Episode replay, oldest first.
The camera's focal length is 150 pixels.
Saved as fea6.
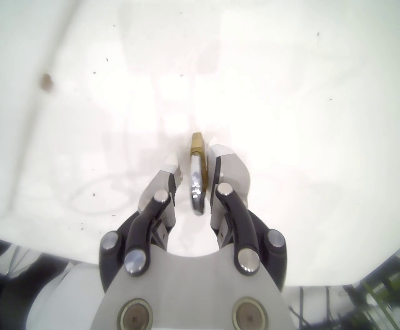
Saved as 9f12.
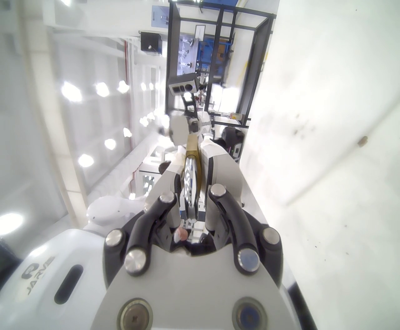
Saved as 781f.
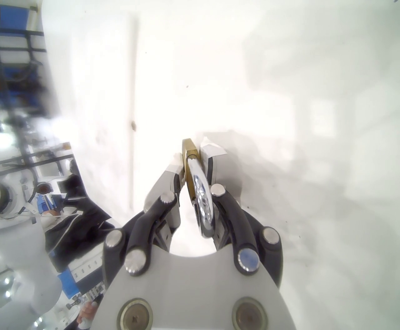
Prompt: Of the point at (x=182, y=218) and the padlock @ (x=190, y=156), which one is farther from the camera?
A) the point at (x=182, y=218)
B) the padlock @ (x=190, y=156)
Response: A

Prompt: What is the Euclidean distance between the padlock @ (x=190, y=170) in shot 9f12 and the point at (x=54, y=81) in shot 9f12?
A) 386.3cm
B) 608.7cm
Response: A

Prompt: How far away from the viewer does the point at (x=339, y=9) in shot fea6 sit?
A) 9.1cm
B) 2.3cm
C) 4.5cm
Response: A

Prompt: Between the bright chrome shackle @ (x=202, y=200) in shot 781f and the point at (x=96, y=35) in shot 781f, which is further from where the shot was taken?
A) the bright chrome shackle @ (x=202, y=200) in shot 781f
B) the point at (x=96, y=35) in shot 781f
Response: B

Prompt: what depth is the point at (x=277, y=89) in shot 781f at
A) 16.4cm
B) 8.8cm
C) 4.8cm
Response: B

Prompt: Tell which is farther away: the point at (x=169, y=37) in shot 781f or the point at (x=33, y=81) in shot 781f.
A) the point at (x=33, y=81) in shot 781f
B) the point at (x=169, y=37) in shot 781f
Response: A

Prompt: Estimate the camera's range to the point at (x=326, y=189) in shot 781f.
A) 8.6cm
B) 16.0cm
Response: A

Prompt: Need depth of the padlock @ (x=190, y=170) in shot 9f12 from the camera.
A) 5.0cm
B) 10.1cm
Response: B

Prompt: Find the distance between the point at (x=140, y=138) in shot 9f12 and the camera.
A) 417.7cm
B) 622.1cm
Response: B

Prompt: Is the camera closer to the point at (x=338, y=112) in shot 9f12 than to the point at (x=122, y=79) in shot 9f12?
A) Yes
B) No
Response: A

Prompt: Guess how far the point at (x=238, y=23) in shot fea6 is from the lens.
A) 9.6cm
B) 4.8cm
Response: A

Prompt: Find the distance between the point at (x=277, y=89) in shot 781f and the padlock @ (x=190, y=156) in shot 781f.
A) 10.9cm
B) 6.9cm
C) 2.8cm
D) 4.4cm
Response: B

